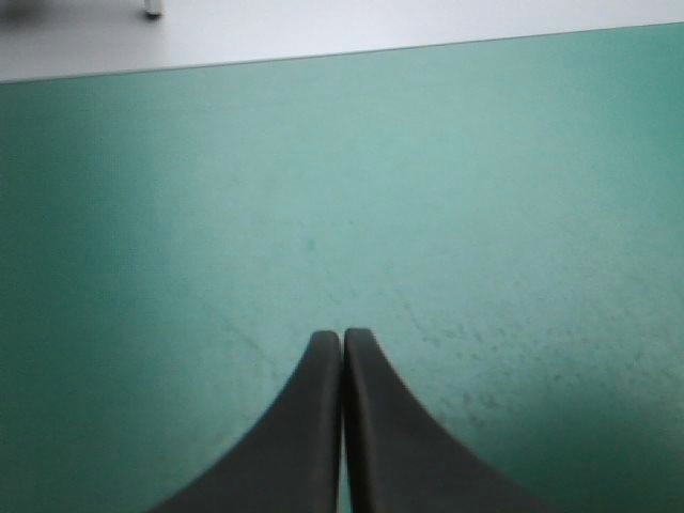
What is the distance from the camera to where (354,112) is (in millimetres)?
427

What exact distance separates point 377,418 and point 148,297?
0.863 ft

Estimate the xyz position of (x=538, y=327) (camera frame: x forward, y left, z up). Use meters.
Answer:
(0.341, -0.129, -0.063)

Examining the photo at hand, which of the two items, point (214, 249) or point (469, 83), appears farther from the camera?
point (469, 83)

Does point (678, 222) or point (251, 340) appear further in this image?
point (678, 222)

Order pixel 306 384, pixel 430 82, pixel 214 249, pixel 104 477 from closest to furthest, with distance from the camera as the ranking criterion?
pixel 306 384, pixel 104 477, pixel 214 249, pixel 430 82

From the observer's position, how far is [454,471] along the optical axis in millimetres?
66

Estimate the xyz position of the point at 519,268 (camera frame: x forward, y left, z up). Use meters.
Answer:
(0.364, -0.125, -0.027)

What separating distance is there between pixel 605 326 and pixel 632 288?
0.136 feet

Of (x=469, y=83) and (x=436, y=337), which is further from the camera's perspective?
(x=469, y=83)

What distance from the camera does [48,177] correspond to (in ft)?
1.160

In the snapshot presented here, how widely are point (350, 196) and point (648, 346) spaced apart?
219 millimetres

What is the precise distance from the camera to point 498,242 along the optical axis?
0.374 meters

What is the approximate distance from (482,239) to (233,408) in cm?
20.1

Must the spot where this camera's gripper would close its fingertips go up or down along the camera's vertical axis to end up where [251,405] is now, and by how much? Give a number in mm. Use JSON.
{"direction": "down", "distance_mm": 64}

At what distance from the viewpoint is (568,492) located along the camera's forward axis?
0.946 feet

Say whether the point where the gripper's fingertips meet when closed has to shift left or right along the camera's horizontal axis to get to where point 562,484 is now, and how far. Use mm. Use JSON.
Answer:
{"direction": "right", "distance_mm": 121}

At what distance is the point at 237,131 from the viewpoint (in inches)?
15.70

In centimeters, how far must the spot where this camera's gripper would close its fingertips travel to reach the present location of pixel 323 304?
20.9

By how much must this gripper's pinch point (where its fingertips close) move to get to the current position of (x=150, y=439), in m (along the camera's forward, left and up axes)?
(0.152, 0.097, -0.076)

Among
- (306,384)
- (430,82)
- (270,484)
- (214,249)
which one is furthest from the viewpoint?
(430,82)

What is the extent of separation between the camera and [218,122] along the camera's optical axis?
0.402 metres

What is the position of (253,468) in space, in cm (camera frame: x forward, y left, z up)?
(6.7, 1.1, -3.0)

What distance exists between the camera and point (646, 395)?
327 mm

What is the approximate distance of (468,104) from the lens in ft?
1.476

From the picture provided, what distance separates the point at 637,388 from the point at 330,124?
0.276 meters

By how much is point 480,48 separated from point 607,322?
0.274 metres
